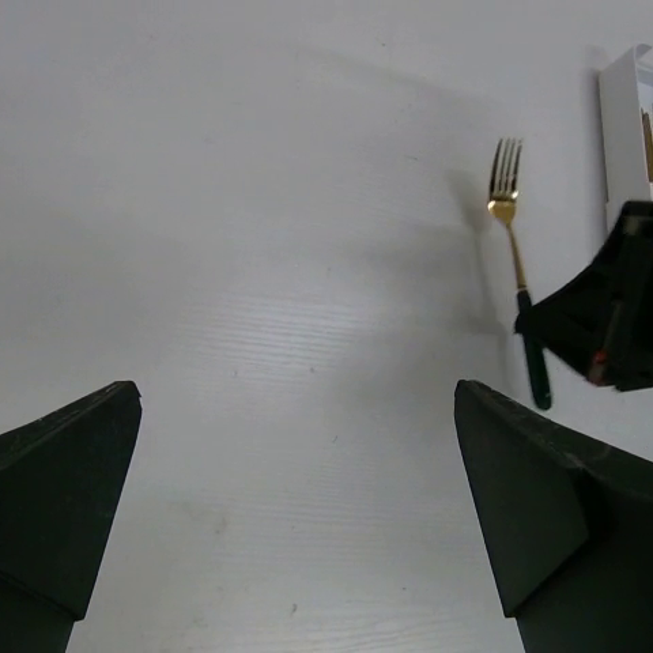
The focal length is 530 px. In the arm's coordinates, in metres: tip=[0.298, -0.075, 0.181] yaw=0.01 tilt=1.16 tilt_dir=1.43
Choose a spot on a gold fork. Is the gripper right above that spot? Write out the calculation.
Gold fork: at (508, 155)
Where the gripper would land: (208, 431)
Gap right in the picture ≈ 0.226 m
Gap up in the picture ≈ 0.218 m
Picture right, in the arm's axes = (cos(yaw), sin(yaw)) = (cos(0.01), sin(0.01)) = (1.000, 0.010)
Picture up, in the arm's axes = (-sin(yaw), cos(yaw)) = (-0.010, 1.000)
Move = gap right * picture right + gap up * picture up = 0.226 * (1.000, 0.010) + 0.218 * (-0.010, 1.000) = (0.224, 0.220) m
Target = tip + move = (0.298, -0.075) + (0.224, 0.220) = (0.522, 0.145) m
Distance to move = sqrt(0.224^2 + 0.220^2) = 0.314 m
Lined up (within 0.02 m)? 0.314 >= 0.02, so no
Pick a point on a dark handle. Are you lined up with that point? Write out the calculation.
Dark handle: at (538, 374)
Where the gripper would land: (208, 431)
Gap right in the picture ≈ 0.221 m
Gap up in the picture ≈ 0.039 m
Picture right, in the arm's axes = (cos(yaw), sin(yaw)) = (cos(0.01), sin(0.01)) = (1.000, 0.010)
Picture up, in the arm's axes = (-sin(yaw), cos(yaw)) = (-0.010, 1.000)
Move = gap right * picture right + gap up * picture up = 0.221 * (1.000, 0.010) + 0.039 * (-0.010, 1.000) = (0.221, 0.041) m
Target = tip + move = (0.298, -0.075) + (0.221, 0.041) = (0.519, -0.034) m
Distance to move = sqrt(0.221^2 + 0.041^2) = 0.225 m
Lined up (within 0.02 m)? 0.225 >= 0.02, so no
